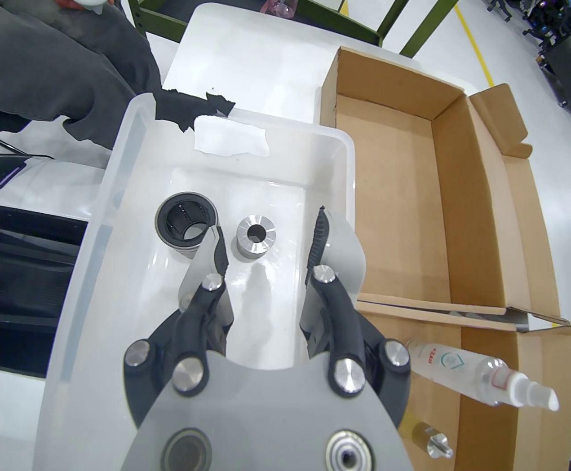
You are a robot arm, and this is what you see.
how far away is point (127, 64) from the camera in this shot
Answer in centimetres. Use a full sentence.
The estimated depth of point (127, 64) from the camera is 42.2 centimetres.
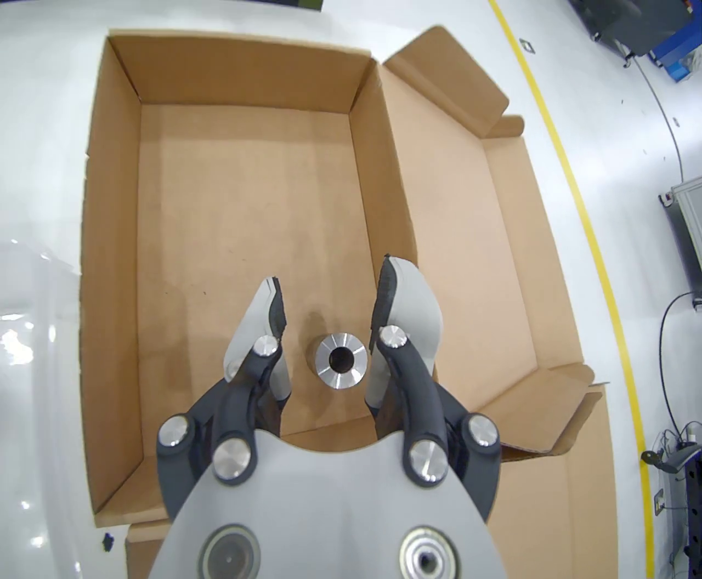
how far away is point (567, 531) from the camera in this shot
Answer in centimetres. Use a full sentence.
The estimated depth of point (567, 531) from the camera is 26.0 centimetres.
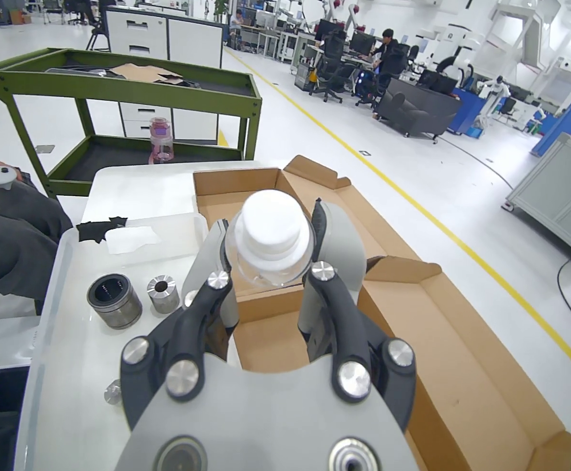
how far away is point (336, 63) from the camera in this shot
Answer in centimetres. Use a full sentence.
The estimated depth of point (336, 63) from the camera is 360.0 centimetres.
